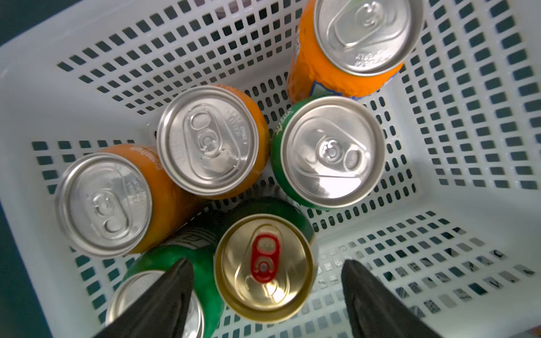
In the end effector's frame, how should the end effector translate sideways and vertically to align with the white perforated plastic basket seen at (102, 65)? To center the white perforated plastic basket seen at (102, 65) on the tool axis, the gripper moves 12.4 centimetres to the left and 8.5 centimetres up.
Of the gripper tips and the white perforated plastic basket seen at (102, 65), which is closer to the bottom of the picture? The gripper tips are closer to the bottom edge than the white perforated plastic basket seen at (102, 65).
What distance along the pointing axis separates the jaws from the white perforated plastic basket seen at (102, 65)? For the fingertips to be even with the white perforated plastic basket seen at (102, 65), the arm must advance 9.6 centimetres.
